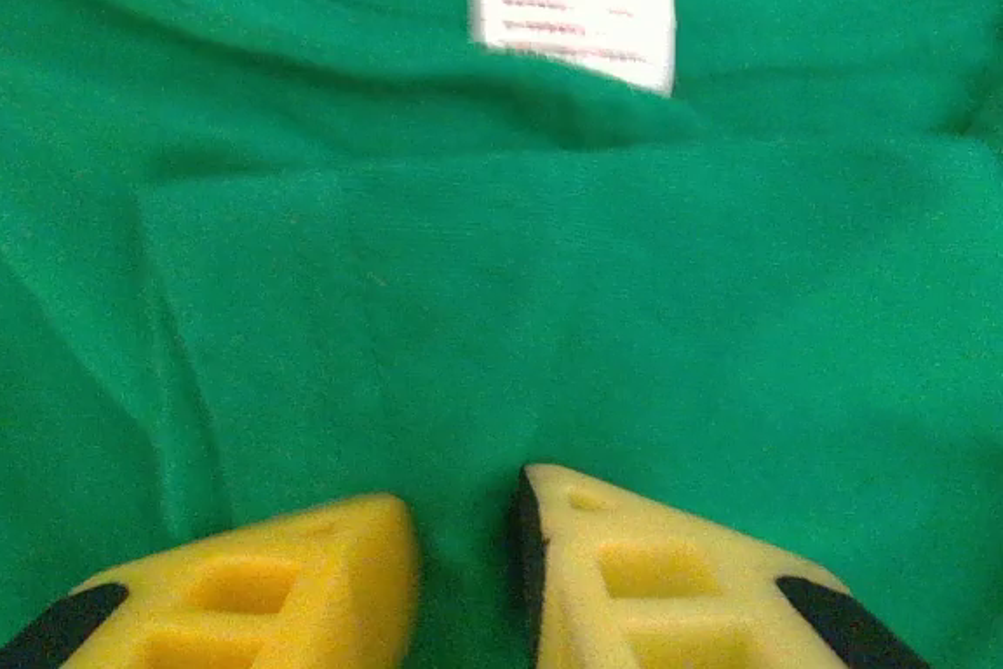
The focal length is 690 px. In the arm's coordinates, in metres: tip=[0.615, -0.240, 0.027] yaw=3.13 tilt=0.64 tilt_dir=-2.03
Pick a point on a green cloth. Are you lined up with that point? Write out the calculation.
Green cloth: at (249, 250)
Going straight down, the gripper lands at: (445, 506)
Offset right in the picture: about -0.026 m
Offset up in the picture: about 0.034 m
Picture right, in the arm's axes = (cos(yaw), sin(yaw)) = (cos(3.13), sin(3.13)) = (-1.000, 0.012)
Picture up, in the arm's axes = (-sin(yaw), cos(yaw)) = (-0.012, -1.000)
Move = offset right * picture right + offset up * picture up = -0.026 * (-1.000, 0.012) + 0.034 * (-0.012, -1.000) = (0.026, -0.034) m
New position = tip + move = (0.615, -0.240) + (0.026, -0.034) = (0.641, -0.274) m
Distance to move = sqrt(0.026^2 + (-0.034)^2) = 0.043 m
Lined up (within 0.02 m)? 0.043 >= 0.02, so no
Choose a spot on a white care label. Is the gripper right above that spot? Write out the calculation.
White care label: at (603, 16)
Going straight down, the gripper lands at: (445, 506)
Offset right in the picture: about 0.024 m
Offset up in the picture: about 0.070 m
Picture right, in the arm's axes = (cos(yaw), sin(yaw)) = (cos(3.13), sin(3.13)) = (-1.000, 0.012)
Picture up, in the arm's axes = (-sin(yaw), cos(yaw)) = (-0.012, -1.000)
Move = offset right * picture right + offset up * picture up = 0.024 * (-1.000, 0.012) + 0.070 * (-0.012, -1.000) = (-0.025, -0.070) m
New position = tip + move = (0.615, -0.240) + (-0.025, -0.070) = (0.590, -0.310) m
Distance to move = sqrt((-0.025)^2 + (-0.070)^2) = 0.074 m
Lined up (within 0.02 m)? 0.074 >= 0.02, so no
